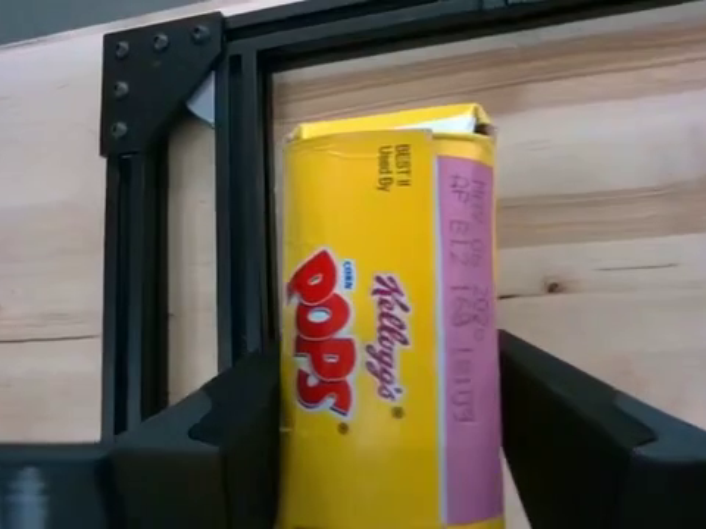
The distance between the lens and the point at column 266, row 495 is 7.4 centimetres.
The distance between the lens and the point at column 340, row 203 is 7.2 centimetres.
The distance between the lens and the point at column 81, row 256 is 23.4 centimetres.
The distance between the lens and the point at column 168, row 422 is 6.2 centimetres.
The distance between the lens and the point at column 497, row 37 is 20.7 centimetres.
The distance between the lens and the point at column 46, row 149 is 25.0 centimetres.
